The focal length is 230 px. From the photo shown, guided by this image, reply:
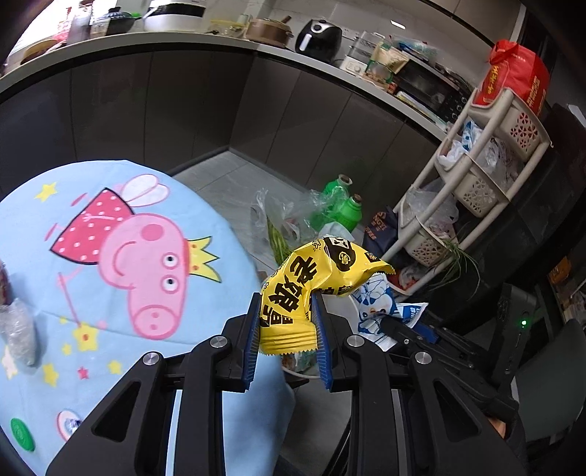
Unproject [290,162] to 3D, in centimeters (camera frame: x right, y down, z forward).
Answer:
(2.0, -51.3, 130.5)

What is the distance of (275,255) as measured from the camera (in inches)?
39.57

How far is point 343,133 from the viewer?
3.463ft

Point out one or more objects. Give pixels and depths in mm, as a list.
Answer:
- yellow wrapper (304, 289): 122 mm

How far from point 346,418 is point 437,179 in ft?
3.40

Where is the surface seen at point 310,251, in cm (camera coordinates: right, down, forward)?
(1.3, 0.3, 13.1)

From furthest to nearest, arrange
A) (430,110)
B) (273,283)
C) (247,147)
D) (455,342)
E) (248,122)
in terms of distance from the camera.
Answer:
(247,147) → (248,122) → (430,110) → (455,342) → (273,283)

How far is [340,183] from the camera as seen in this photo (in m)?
0.94

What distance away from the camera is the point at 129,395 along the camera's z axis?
46 mm

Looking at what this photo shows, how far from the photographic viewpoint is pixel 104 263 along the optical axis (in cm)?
18.4

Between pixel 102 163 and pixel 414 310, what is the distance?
0.50m

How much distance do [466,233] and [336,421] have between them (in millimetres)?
840

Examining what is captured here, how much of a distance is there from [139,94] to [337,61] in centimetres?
120.9

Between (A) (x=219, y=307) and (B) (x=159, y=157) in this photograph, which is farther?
(B) (x=159, y=157)

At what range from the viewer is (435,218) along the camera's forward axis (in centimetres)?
72.5

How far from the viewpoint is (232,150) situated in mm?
1435

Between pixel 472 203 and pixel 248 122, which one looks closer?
pixel 472 203

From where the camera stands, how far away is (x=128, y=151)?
0.72 meters
